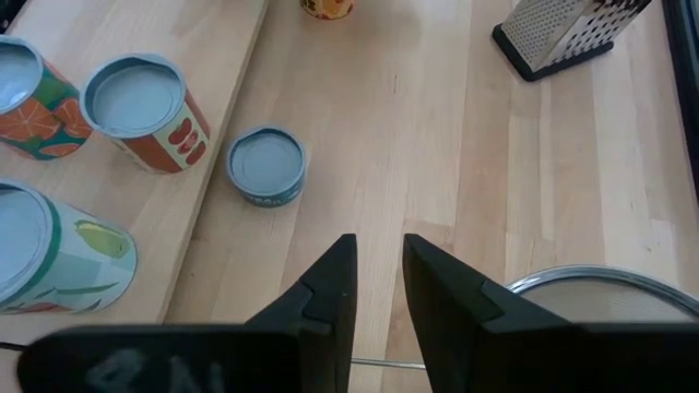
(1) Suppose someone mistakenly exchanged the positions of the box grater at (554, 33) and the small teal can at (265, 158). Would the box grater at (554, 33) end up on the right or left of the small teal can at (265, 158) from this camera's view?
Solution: Left.
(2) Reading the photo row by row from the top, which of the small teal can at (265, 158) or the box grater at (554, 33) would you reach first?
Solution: The box grater.
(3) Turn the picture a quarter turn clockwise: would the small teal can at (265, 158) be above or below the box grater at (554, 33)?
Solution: Above.
